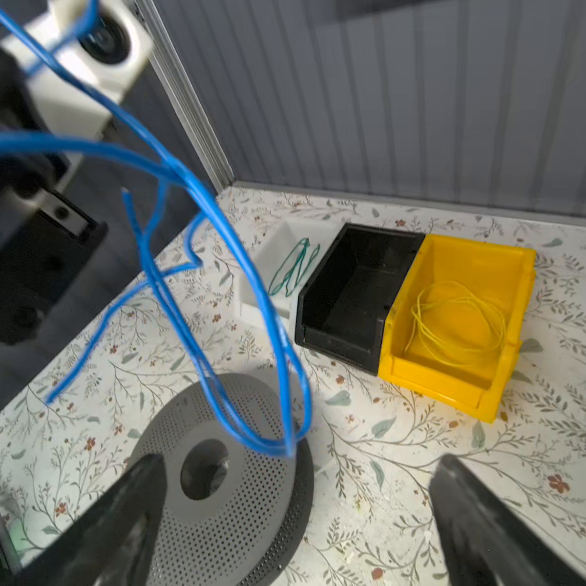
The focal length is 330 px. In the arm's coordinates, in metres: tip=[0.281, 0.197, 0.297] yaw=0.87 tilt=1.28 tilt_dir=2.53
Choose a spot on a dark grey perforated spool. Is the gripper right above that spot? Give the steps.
Dark grey perforated spool: pixel (229, 538)
Spot straight below the gripper: below the image
Offset right in the image ≈ -0.129 m
Offset up in the image ≈ 0.031 m
Image right, in the arm's axes = (cos(yaw), sin(yaw)) = (cos(0.87), sin(0.87)) = (0.645, 0.764)
Image up, in the arm's axes = (-sin(yaw), cos(yaw)) = (-0.764, 0.645)
Move = offset right * image right + offset up * image up = -0.129 * (0.645, 0.764) + 0.031 * (-0.764, 0.645) = (-0.107, -0.079) m
Target = tip + move = (0.281, 0.197) + (-0.107, -0.079) = (0.174, 0.118) m
Length of the move = sqrt((-0.107)^2 + (-0.079)^2) = 0.133 m
Lined up (within 0.02 m)? 0.133 >= 0.02, so no
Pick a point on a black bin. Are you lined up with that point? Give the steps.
Black bin: pixel (350, 289)
Spot straight below the gripper: below the image
Offset right in the image ≈ 0.006 m
Offset up in the image ≈ 0.331 m
Image right, in the arm's axes = (cos(yaw), sin(yaw)) = (cos(0.87), sin(0.87)) = (0.645, 0.764)
Image up, in the arm's axes = (-sin(yaw), cos(yaw)) = (-0.764, 0.645)
Move = offset right * image right + offset up * image up = 0.006 * (0.645, 0.764) + 0.331 * (-0.764, 0.645) = (-0.249, 0.218) m
Target = tip + move = (0.281, 0.197) + (-0.249, 0.218) = (0.032, 0.415) m
Length of the move = sqrt((-0.249)^2 + 0.218^2) = 0.331 m
Lined up (within 0.02 m)? 0.331 >= 0.02, so no
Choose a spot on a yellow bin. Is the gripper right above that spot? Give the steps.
Yellow bin: pixel (493, 269)
Spot straight below the gripper: below the image
Offset right in the image ≈ 0.184 m
Offset up in the image ≈ 0.265 m
Image right, in the arm's axes = (cos(yaw), sin(yaw)) = (cos(0.87), sin(0.87)) = (0.645, 0.764)
Image up, in the arm's axes = (-sin(yaw), cos(yaw)) = (-0.764, 0.645)
Move = offset right * image right + offset up * image up = 0.184 * (0.645, 0.764) + 0.265 * (-0.764, 0.645) = (-0.084, 0.312) m
Target = tip + move = (0.281, 0.197) + (-0.084, 0.312) = (0.197, 0.509) m
Length of the move = sqrt((-0.084)^2 + 0.312^2) = 0.323 m
Lined up (within 0.02 m)? 0.323 >= 0.02, so no
